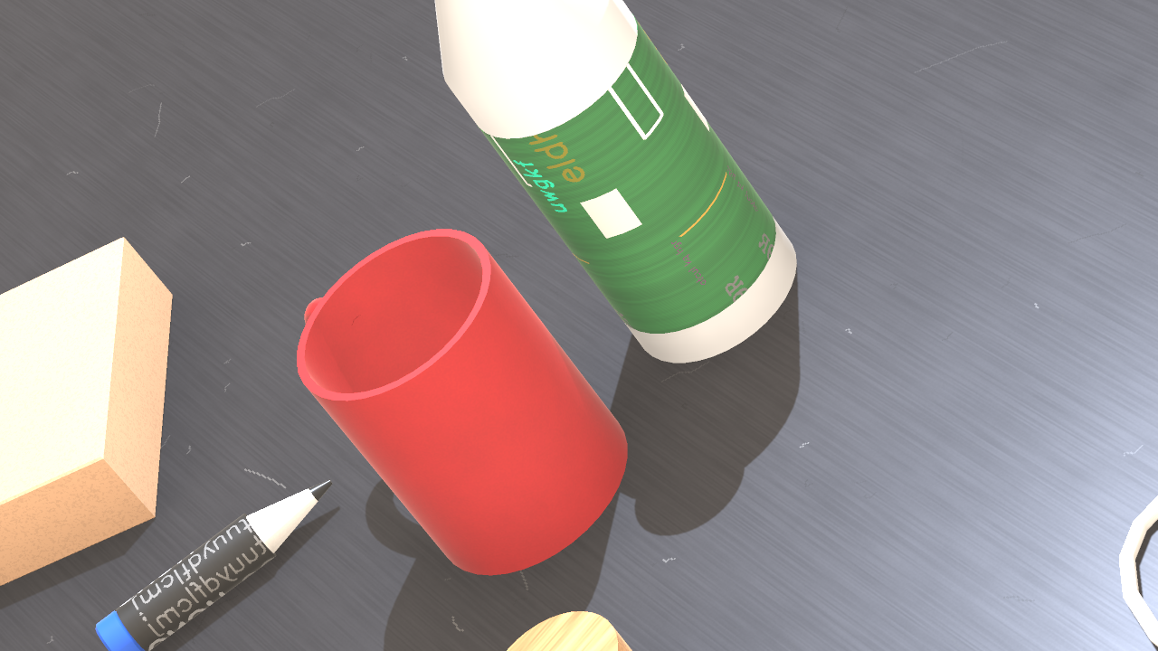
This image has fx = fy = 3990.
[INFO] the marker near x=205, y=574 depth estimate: 4.4 ft.
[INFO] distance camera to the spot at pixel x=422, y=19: 5.1 ft.
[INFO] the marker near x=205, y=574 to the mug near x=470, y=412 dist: 0.5 ft.
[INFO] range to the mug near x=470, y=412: 4.1 ft.
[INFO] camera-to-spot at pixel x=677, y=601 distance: 4.1 ft.
